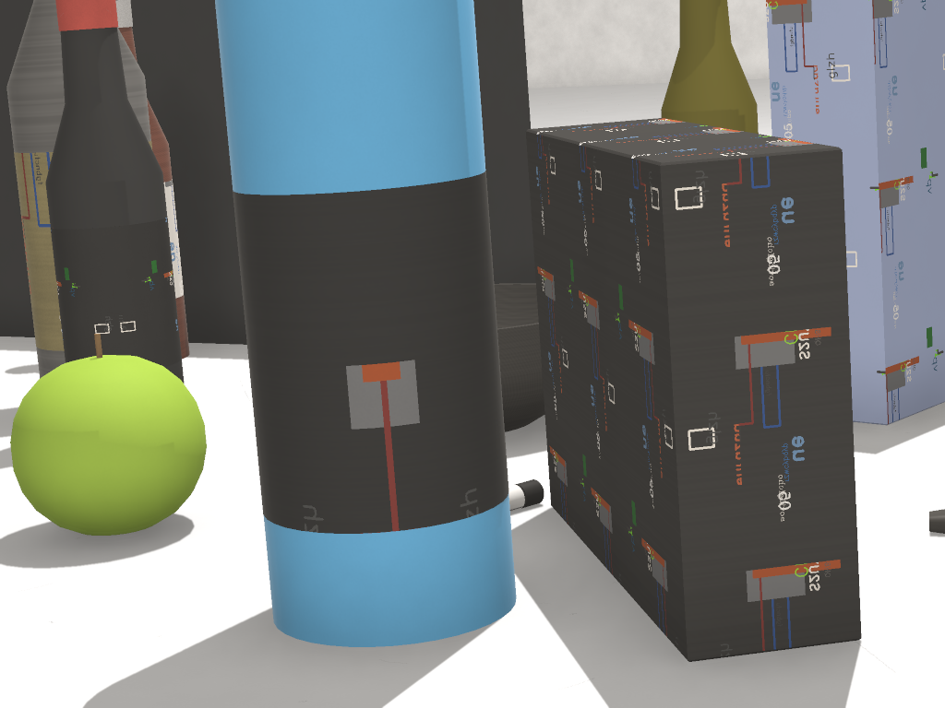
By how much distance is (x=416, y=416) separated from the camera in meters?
0.651

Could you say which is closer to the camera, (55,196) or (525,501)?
(525,501)

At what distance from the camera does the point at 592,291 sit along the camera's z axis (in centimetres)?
70.7

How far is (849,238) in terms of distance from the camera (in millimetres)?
928

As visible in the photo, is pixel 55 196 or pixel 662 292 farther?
pixel 55 196

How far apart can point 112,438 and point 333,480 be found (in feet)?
0.573

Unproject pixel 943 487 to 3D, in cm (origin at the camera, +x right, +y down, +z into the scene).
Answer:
(19.6, 5.6, 81.4)

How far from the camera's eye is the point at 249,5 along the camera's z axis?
63.6cm

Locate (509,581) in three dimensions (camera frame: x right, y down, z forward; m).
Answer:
(0.013, 0.081, 0.692)

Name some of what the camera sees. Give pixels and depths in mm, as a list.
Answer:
- bottle (108, 205): 984 mm

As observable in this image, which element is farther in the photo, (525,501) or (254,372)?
(525,501)

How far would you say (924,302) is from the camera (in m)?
0.951

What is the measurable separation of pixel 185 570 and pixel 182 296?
0.515 metres

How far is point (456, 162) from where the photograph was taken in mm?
650

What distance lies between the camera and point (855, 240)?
926mm

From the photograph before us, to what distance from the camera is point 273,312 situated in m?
0.655

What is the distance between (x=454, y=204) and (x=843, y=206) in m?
0.129

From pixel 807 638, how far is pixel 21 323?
89.6cm
